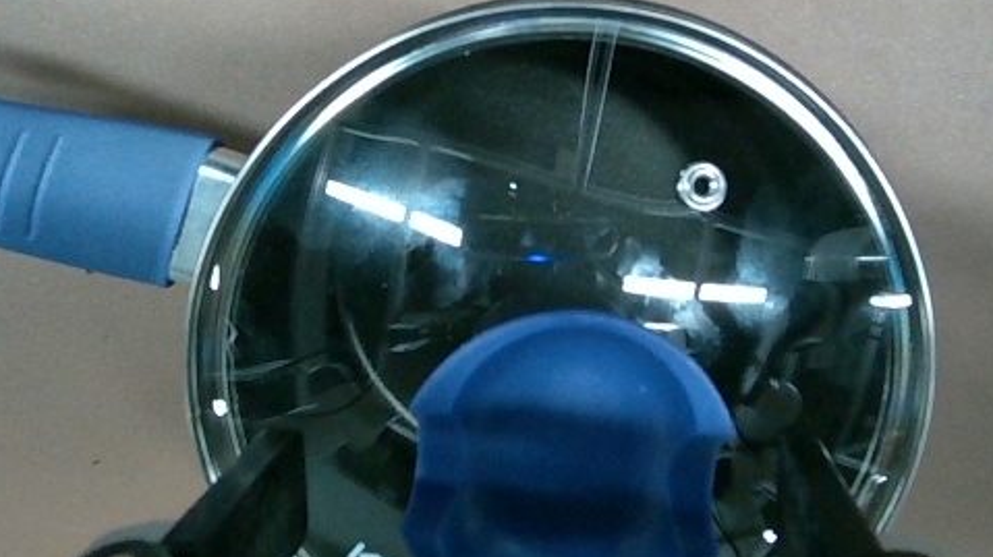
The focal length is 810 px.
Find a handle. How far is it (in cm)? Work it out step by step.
Pixel: (61, 187)
Endpoints: (55, 261), (84, 117)
Apparent size = √((84 - 55)² + (261 - 117)²) = 147 px
True size ≈ 3.3 cm
Distance from the camera = focal length · true size / apparent size = 810 · 3.3 / 147 = 18.2 cm
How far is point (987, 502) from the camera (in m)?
0.286
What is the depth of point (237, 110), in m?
0.257
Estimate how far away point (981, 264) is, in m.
0.274
